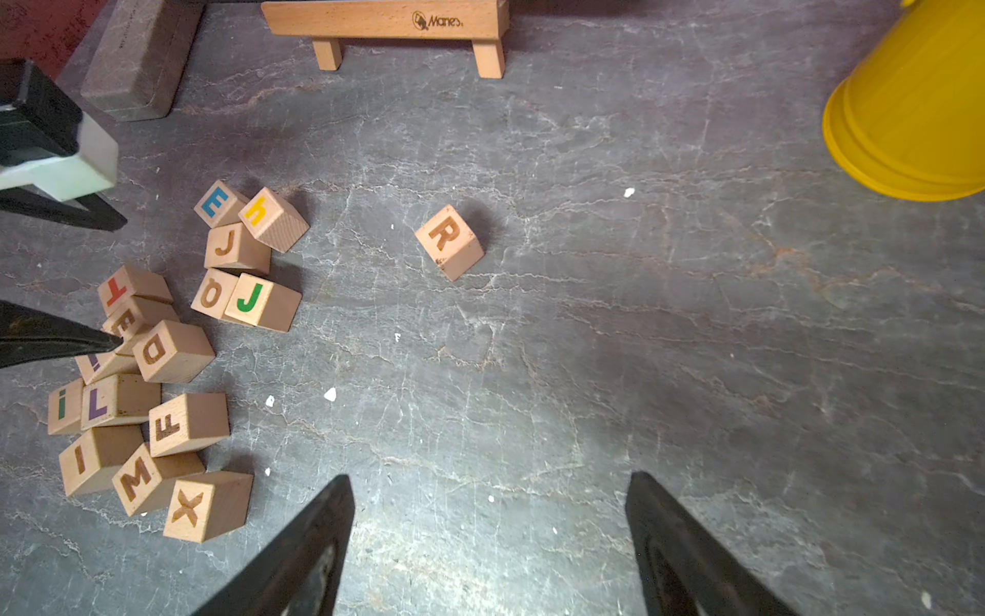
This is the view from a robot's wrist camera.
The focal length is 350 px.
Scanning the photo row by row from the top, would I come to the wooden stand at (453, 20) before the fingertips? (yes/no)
yes
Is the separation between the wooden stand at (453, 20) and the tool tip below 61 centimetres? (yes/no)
yes
